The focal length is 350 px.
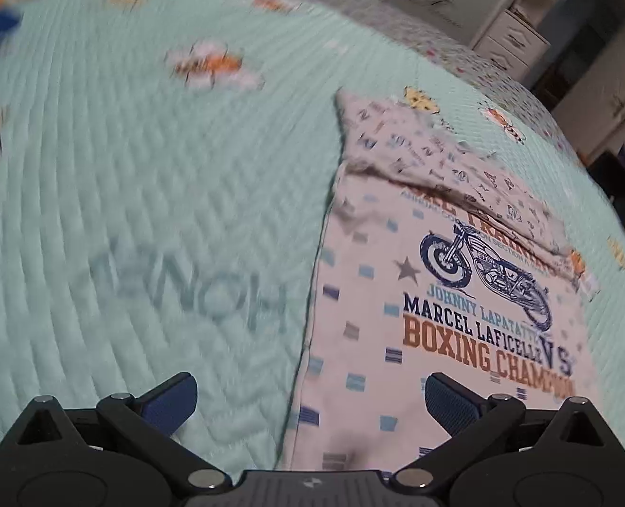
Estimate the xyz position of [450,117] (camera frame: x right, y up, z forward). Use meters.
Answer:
(0.239, 0.243, 0.555)

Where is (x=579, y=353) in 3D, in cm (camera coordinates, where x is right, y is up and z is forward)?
(31.4, -10.7, 31.4)

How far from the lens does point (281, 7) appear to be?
630 mm

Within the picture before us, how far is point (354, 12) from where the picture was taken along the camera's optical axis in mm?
862

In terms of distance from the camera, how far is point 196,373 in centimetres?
17.3

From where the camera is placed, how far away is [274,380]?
0.19m

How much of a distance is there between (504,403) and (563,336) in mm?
328

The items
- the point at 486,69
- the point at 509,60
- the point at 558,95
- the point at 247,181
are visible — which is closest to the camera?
the point at 247,181

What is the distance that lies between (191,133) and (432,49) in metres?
0.95

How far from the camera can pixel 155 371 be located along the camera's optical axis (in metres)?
0.16

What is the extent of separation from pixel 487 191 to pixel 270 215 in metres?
0.29

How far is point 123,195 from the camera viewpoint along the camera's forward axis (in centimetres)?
22.3

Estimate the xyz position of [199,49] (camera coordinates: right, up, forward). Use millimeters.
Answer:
(-146, 273, 394)

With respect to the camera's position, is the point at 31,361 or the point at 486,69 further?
the point at 486,69

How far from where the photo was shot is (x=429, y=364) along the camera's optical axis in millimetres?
227

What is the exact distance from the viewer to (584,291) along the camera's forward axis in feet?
1.36

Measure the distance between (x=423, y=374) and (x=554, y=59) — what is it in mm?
4151

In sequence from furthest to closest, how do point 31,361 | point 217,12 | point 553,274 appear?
point 217,12, point 553,274, point 31,361

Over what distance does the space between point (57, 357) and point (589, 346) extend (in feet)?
1.77

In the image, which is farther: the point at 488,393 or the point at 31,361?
the point at 488,393

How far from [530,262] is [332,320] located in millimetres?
295

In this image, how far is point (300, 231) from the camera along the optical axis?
263 millimetres

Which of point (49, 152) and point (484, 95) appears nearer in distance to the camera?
point (49, 152)
